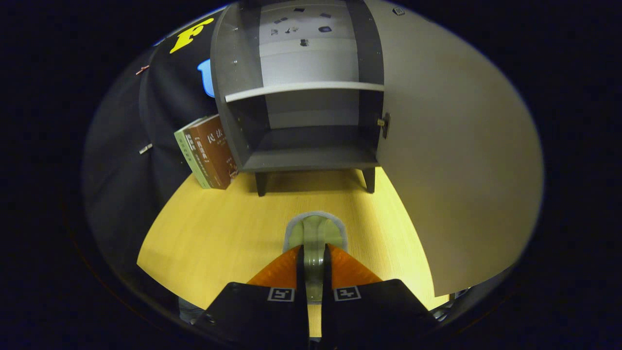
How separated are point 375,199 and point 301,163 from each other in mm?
230

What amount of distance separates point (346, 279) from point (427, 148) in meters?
0.193

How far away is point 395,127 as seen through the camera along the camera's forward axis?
246 millimetres

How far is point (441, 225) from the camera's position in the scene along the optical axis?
13.8 centimetres

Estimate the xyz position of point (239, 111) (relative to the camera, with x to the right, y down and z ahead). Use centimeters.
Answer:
(-18.7, -19.9, 32.7)

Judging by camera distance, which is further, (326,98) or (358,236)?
(326,98)

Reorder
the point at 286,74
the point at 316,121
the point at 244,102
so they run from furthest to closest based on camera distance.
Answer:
1. the point at 316,121
2. the point at 286,74
3. the point at 244,102

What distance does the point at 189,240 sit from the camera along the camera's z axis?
32.2cm

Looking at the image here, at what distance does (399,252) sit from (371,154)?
0.276 meters

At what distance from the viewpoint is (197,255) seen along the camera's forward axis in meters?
0.288

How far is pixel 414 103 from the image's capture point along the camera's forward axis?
0.168 meters

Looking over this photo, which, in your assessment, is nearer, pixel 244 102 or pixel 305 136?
pixel 244 102

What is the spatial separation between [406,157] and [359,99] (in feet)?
1.370

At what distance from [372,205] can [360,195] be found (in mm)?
52

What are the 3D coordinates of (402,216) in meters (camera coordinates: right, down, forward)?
(0.225, 0.104, 0.357)

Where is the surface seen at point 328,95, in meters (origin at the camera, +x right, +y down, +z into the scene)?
(0.050, -0.361, 0.501)

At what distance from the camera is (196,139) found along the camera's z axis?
1.152ft

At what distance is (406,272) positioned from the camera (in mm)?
235

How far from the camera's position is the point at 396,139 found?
0.823 feet

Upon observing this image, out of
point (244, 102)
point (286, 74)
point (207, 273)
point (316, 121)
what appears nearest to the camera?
point (207, 273)

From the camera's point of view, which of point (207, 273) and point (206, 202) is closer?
point (207, 273)

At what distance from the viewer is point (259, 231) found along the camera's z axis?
1.176ft

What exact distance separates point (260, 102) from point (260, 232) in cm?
47.2
